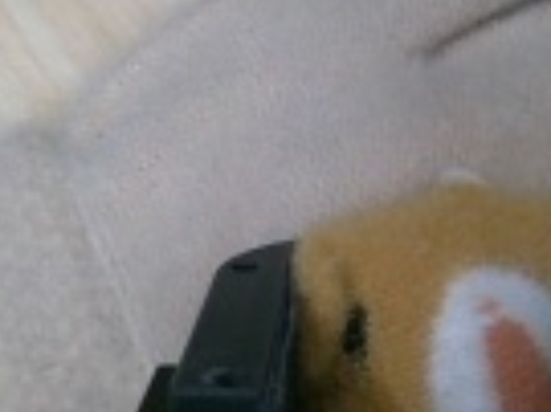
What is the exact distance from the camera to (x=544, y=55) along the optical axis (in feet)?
0.331

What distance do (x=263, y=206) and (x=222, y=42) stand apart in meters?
0.020

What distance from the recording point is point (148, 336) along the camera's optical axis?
0.330 ft

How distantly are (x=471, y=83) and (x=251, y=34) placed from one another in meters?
0.026

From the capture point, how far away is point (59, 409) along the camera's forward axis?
4.40 inches

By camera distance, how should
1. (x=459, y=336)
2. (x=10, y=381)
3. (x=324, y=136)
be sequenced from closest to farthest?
(x=459, y=336)
(x=324, y=136)
(x=10, y=381)

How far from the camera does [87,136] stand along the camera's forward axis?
109 mm

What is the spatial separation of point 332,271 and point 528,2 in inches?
1.95

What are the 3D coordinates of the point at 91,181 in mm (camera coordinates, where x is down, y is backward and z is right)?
(-3, -104, -21)

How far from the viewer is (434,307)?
7.7 centimetres

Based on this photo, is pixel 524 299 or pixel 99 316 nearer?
pixel 524 299

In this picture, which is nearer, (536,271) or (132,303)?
(536,271)

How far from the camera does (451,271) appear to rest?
0.079m

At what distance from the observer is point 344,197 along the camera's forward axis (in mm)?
94

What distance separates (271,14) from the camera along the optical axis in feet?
0.336

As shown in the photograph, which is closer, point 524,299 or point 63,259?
point 524,299

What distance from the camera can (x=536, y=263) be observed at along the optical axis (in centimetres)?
8.1

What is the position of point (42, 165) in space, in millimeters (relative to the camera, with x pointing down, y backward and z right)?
(-5, -119, -30)

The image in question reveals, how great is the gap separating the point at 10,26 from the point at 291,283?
7.9 cm

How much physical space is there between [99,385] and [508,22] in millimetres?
65

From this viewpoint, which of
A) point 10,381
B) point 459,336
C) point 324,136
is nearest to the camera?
point 459,336

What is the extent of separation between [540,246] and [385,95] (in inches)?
1.02

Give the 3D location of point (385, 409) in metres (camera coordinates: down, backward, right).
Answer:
(0.018, -0.077, 0.010)
